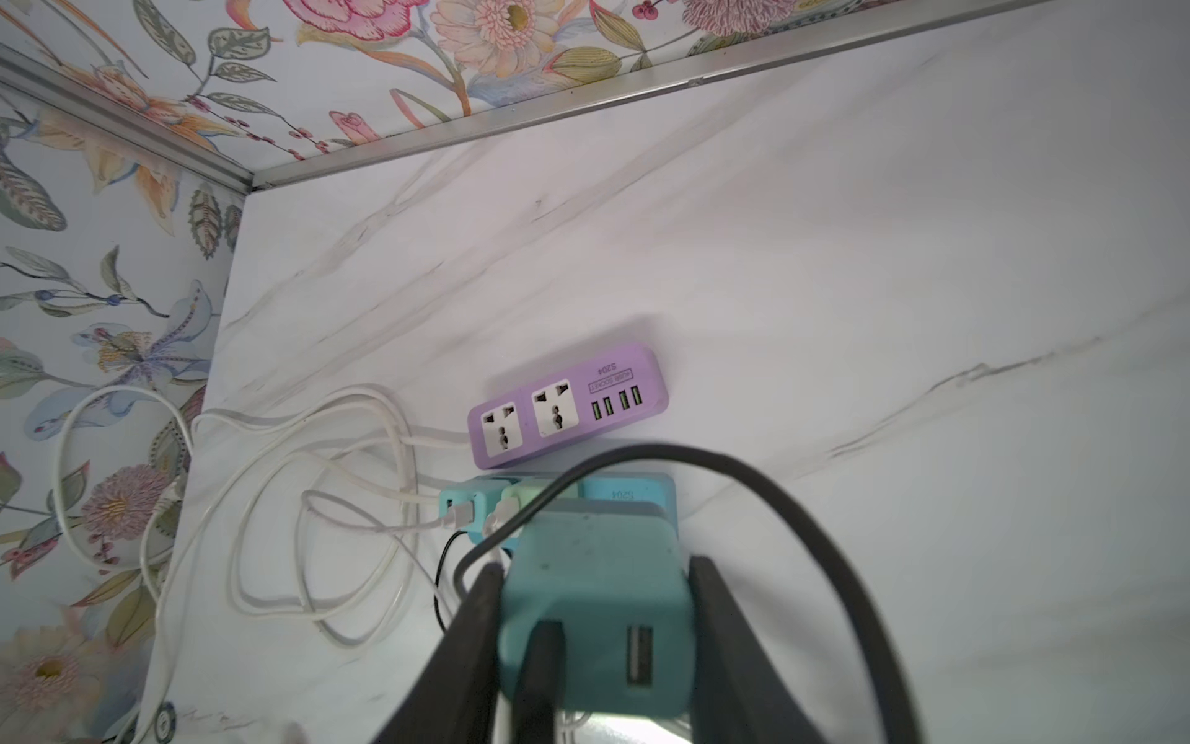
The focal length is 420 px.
Relative to the photo, should the teal charger block at pixel 597,575 be pushed down or up so it arrives at the purple power strip?
Answer:
Up.
is the purple power strip more than 10 cm across
Answer:
No.
